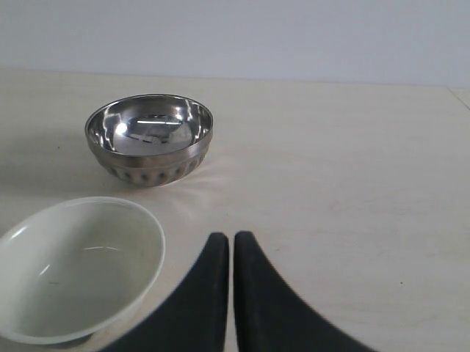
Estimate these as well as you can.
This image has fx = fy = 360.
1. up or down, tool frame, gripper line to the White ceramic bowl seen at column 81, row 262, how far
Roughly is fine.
down 12cm
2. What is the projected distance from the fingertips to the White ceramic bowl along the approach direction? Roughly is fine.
roughly 16cm
